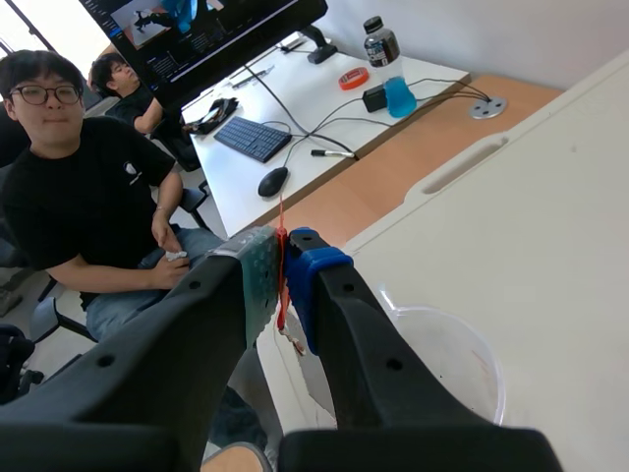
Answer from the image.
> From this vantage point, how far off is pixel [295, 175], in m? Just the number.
0.940
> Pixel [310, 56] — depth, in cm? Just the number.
144.3
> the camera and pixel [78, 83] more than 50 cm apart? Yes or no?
yes
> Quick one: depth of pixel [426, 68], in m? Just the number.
1.017
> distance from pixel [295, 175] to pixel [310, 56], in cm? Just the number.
72.8
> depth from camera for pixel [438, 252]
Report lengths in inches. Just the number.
13.4
